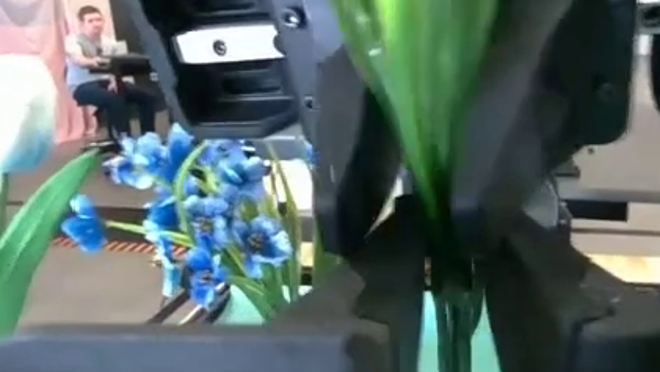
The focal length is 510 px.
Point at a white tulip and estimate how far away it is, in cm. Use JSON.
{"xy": [0, 123], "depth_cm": 19.3}
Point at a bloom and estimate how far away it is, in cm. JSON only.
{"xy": [262, 240], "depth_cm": 26.5}
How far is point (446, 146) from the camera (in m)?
0.091
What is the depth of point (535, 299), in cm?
6.7
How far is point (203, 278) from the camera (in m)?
0.257
